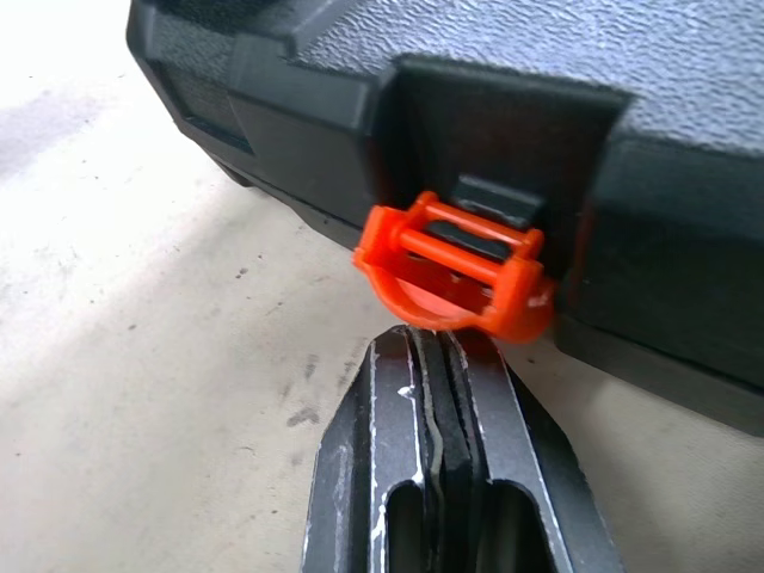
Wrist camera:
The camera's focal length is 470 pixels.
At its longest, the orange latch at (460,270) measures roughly 1.3 inches.
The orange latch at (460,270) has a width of 0.7 inches.
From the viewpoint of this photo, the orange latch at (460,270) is 2.7 inches away.
